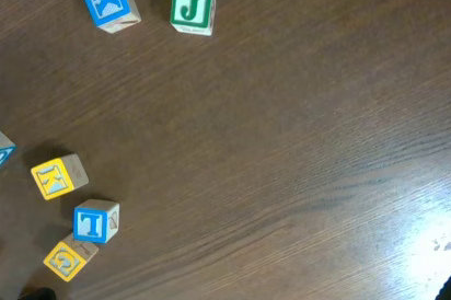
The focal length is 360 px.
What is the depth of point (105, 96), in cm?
32.2
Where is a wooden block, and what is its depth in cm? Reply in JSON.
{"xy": [59, 175], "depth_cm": 30.7}
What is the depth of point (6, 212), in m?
0.350
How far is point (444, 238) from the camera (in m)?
0.337
